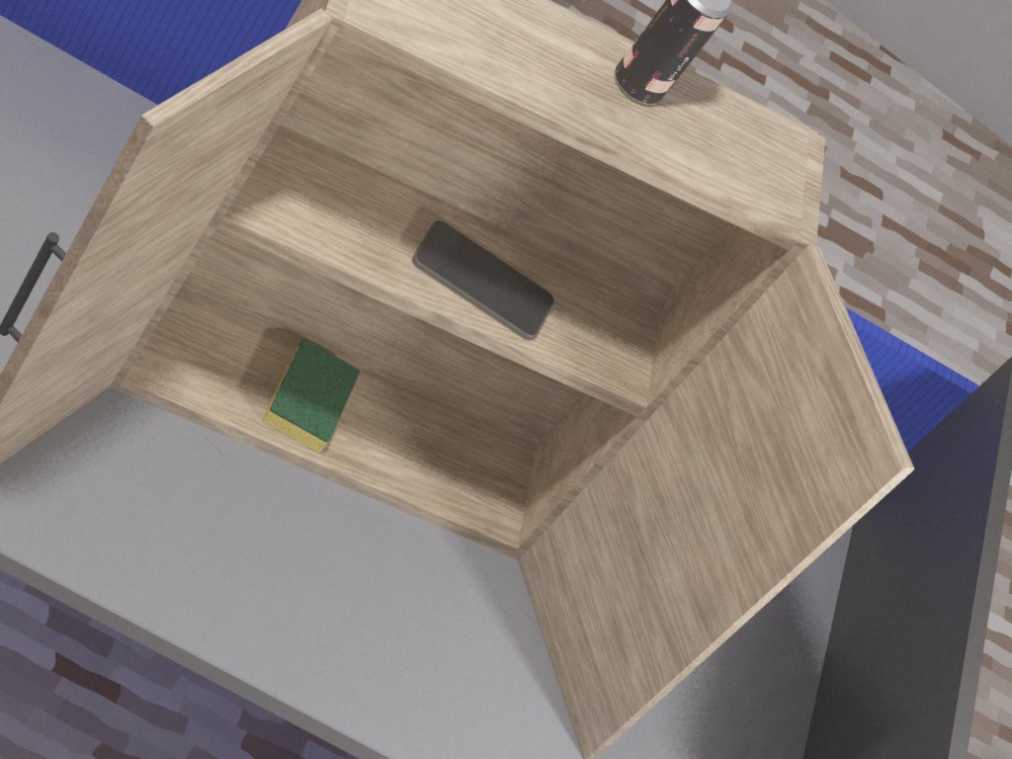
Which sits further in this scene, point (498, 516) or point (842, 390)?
point (498, 516)

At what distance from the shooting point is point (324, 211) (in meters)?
2.406

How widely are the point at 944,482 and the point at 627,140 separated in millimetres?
746

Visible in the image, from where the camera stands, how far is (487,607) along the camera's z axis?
8.625 feet

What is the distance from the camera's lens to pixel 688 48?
219.3 cm

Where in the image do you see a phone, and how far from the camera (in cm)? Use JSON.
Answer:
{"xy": [483, 280], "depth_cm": 244.3}

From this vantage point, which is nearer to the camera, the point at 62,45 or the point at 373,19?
the point at 373,19

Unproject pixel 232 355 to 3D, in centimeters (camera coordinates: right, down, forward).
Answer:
(-30.0, -2.7, 263.8)

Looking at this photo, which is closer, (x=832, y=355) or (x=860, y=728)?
(x=832, y=355)

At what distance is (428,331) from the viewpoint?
2.648m

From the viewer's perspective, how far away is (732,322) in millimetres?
2346

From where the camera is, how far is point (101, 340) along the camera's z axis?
2.374 m

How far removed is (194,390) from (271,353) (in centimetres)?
11.6

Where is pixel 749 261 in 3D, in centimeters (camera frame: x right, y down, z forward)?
(23.8, -11.6, 235.3)

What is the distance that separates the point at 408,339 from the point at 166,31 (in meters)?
0.475

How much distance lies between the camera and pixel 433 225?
8.050 feet

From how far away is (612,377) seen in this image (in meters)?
2.462

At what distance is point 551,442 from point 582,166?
40.7 cm
